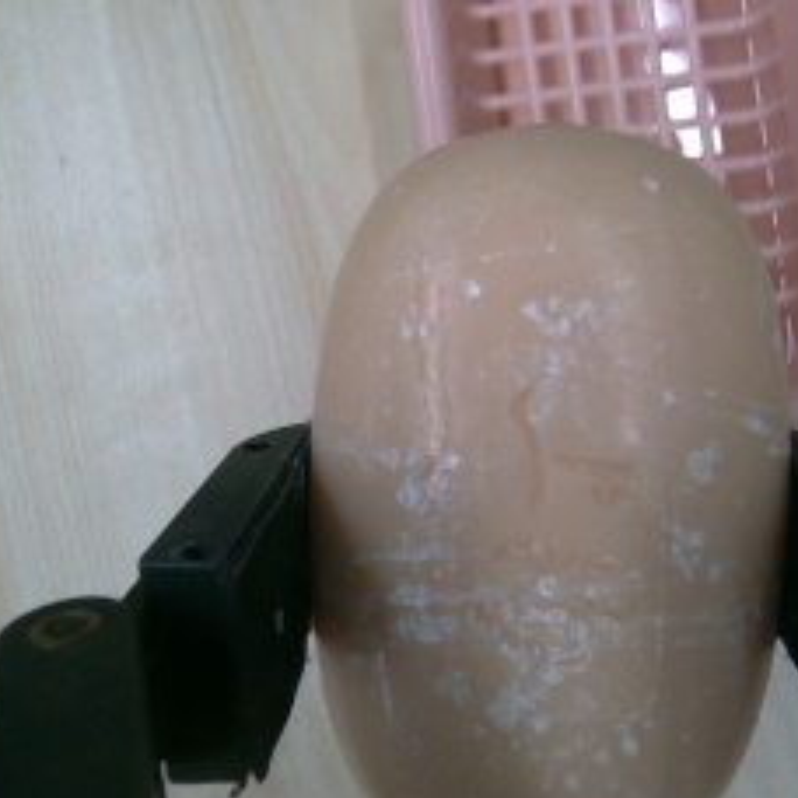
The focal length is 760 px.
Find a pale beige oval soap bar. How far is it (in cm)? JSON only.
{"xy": [551, 442], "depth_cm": 7.0}
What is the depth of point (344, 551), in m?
0.078
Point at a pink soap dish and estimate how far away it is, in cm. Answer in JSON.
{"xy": [719, 78], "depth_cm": 15.9}
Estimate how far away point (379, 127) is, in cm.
17.6
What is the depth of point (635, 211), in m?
0.073
